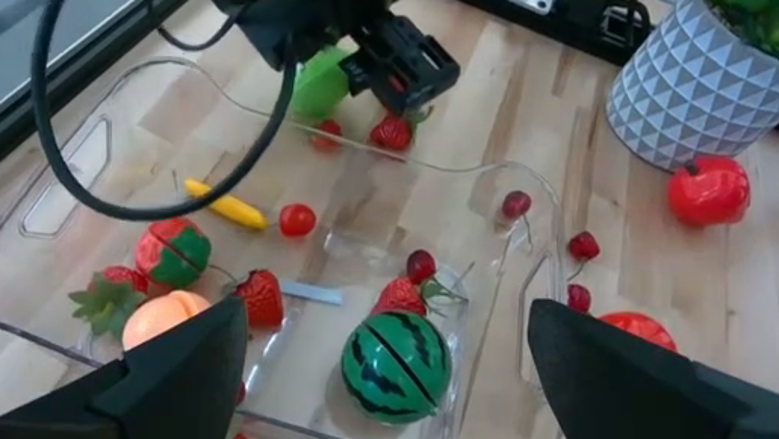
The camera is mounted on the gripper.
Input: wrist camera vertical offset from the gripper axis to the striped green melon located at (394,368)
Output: Down: 0.095 m
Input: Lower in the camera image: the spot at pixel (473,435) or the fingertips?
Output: The spot at pixel (473,435)
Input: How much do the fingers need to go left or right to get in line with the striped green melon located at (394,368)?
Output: Right: 0.014 m
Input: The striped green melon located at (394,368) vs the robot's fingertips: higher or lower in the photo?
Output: Lower
